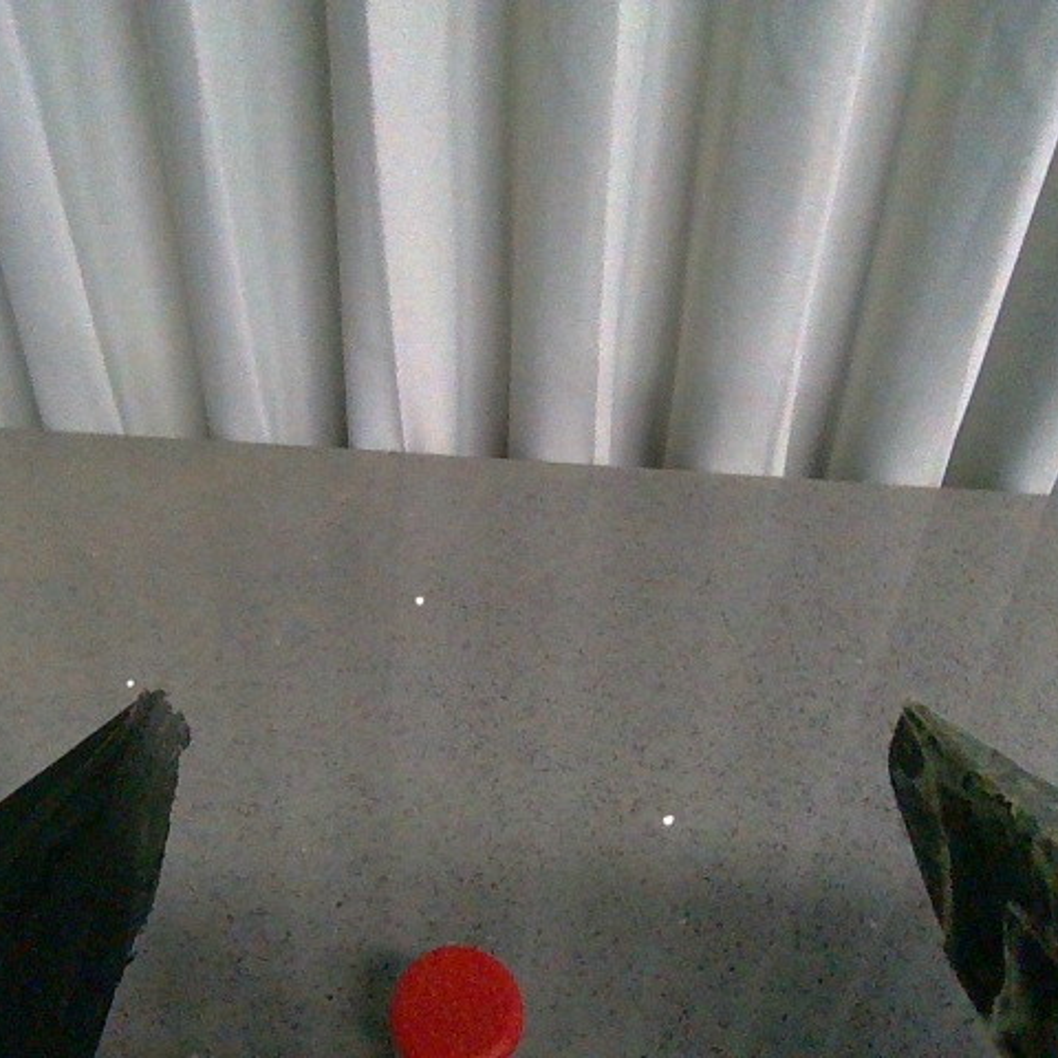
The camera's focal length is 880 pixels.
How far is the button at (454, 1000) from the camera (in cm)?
25.3
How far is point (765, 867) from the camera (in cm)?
36.6
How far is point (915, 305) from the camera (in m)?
0.597
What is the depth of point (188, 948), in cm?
34.0
